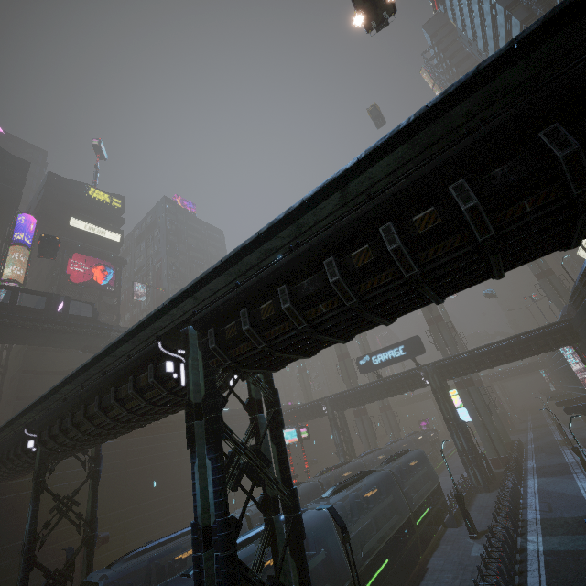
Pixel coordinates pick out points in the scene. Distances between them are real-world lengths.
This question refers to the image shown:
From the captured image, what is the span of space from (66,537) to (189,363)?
2730cm

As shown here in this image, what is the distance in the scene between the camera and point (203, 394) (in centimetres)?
846

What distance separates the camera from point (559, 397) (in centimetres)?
5225

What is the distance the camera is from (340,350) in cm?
4994

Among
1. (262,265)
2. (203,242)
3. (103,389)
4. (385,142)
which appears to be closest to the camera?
(385,142)

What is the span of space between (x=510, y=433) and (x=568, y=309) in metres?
42.1

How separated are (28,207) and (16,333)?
35.1 meters

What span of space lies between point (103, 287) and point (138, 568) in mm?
34868

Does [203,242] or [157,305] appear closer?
[157,305]

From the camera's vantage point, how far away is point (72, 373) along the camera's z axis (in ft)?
36.6

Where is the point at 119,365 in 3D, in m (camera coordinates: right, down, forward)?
(-6.52, 2.74, 11.02)

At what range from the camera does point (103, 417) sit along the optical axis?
11508mm

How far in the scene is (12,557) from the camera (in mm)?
21234

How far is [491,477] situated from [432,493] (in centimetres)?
1204

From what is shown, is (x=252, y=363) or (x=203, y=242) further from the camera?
(x=203, y=242)

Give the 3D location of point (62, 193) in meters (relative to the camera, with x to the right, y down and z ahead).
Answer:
(-37.70, -16.26, 47.97)

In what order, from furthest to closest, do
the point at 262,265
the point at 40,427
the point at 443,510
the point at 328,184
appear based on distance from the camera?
the point at 443,510 > the point at 40,427 > the point at 262,265 > the point at 328,184

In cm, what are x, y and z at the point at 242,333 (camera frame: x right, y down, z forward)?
(-135, 109, 780)

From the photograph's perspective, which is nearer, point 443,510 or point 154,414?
point 154,414

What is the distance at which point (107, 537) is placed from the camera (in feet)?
75.0

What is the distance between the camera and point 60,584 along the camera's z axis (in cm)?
1375

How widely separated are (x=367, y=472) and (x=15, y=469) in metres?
22.1

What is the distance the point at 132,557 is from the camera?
44.0 ft
